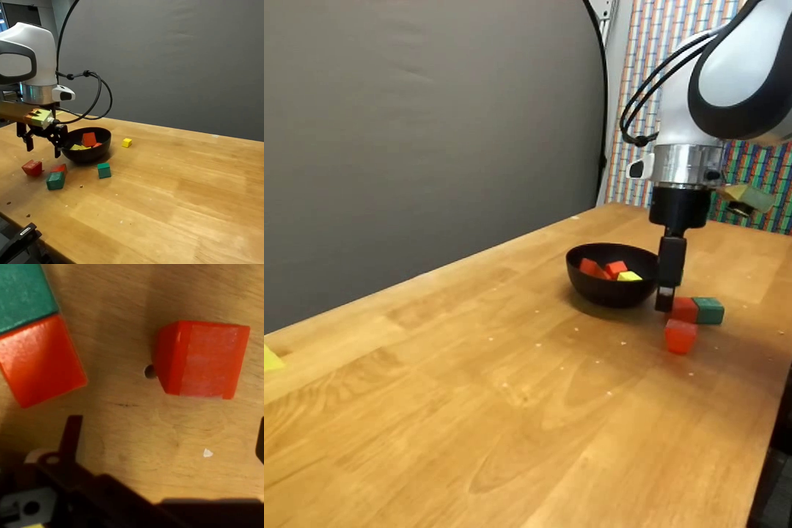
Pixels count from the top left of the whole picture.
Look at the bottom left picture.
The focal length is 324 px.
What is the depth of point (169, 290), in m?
0.18
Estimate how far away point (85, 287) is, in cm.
17.5
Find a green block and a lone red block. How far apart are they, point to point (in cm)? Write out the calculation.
Green block: at (1, 286), depth ≈ 14.1 cm
Lone red block: at (212, 359), depth ≈ 16.0 cm
Gap in the image plane ≈ 10.1 cm
Depth gap = 16.0 - 14.1 = 1.9 cm
Straight-line distance = √(gap in the image plane² + depth gap²) = √(10.1² + 1.9²) = 10.3 cm
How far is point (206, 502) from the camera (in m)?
0.10
